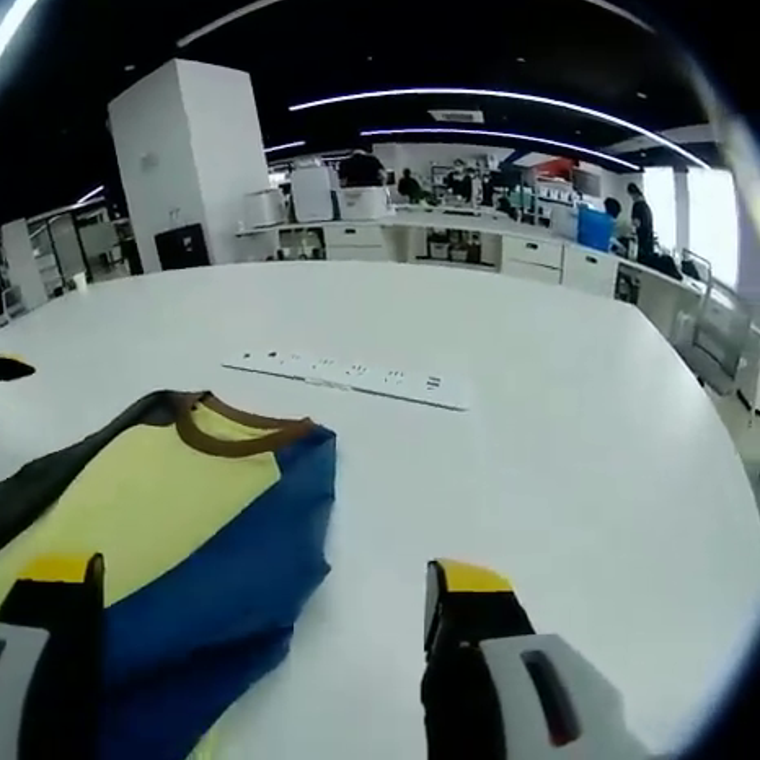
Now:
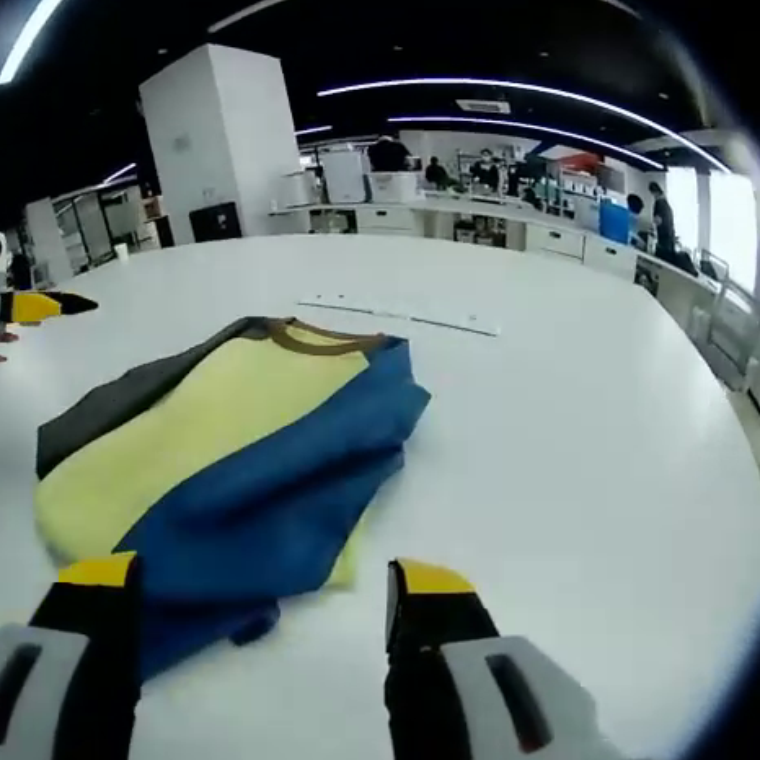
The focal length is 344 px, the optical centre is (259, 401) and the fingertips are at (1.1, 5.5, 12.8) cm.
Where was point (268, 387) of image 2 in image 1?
[167, 498]
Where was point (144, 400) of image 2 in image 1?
[33, 508]
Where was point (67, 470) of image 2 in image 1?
out of view
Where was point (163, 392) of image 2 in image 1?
[52, 499]
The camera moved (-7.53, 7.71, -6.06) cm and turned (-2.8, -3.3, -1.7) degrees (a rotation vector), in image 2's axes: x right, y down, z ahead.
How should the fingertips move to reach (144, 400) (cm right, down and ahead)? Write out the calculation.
In image 1: (33, 508)
Lens distortion: too large to triangulate
Depth by eye ~ 31.0 cm
Right of the camera ~ -10.8 cm
Down from the camera ~ -0.1 cm
From the fingertips = (right, down, depth) - fingertips = (-10.8, -0.1, 31.0) - (1.1, 5.5, 12.8) = (-11.9, -5.6, 18.2) cm
Between the fingers? no
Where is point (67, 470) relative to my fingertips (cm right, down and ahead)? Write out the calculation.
In image 1: out of view, so can't triangulate
Depth by eye ~ 21.4 cm
Right of the camera ~ -13.7 cm
Down from the camera ~ 4.9 cm
From the fingertips = (right, down, depth) - fingertips = (-13.7, 4.9, 21.4) - (1.1, 5.5, 12.8) = (-14.8, -0.6, 8.6) cm
Between the fingers? no
